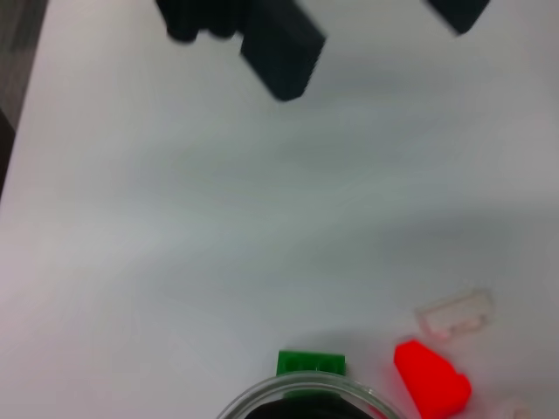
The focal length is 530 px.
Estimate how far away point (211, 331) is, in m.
0.267
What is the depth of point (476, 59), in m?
0.375
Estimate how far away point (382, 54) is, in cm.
38.9
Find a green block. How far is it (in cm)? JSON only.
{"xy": [310, 361], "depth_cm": 24.3}
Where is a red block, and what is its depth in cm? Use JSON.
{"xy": [432, 384], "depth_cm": 22.9}
